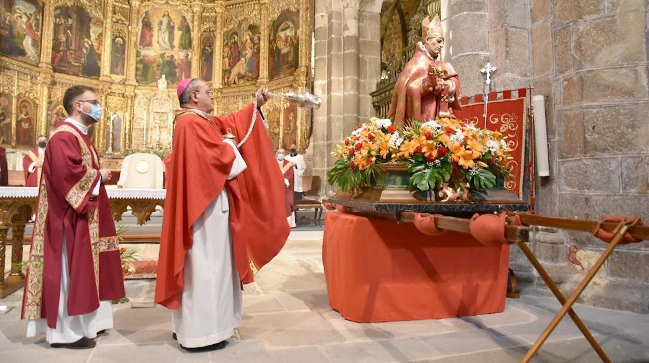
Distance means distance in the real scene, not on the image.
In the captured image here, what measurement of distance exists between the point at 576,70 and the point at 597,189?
116 cm

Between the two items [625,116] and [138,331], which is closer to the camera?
[138,331]

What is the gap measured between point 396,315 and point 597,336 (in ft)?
4.58

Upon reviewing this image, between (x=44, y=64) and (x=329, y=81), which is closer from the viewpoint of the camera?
(x=329, y=81)

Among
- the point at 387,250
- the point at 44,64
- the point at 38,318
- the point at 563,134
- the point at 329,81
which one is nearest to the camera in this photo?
the point at 38,318

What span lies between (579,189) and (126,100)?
1482 centimetres

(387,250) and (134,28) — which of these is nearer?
(387,250)

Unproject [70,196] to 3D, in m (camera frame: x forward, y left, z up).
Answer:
(2.76, 1.59, -0.09)

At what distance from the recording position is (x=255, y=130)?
308 centimetres

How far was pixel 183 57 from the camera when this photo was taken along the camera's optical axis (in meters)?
16.1

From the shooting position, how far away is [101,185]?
10.1ft

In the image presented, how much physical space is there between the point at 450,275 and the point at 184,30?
15394mm

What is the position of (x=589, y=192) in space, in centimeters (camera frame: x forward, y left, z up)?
(410, -247, -10)

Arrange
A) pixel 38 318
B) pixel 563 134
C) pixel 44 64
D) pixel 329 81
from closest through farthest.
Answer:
1. pixel 38 318
2. pixel 563 134
3. pixel 329 81
4. pixel 44 64

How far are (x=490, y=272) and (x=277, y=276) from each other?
2382mm

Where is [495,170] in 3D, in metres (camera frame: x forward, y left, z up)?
(3.56, -1.38, 0.09)

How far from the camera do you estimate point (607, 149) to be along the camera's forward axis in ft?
13.1

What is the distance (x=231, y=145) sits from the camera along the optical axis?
288 cm

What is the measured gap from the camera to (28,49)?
13273 mm

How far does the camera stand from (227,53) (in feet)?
51.4

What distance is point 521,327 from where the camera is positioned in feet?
10.7

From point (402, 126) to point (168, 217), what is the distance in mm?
2059

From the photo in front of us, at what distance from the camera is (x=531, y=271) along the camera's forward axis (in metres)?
4.51
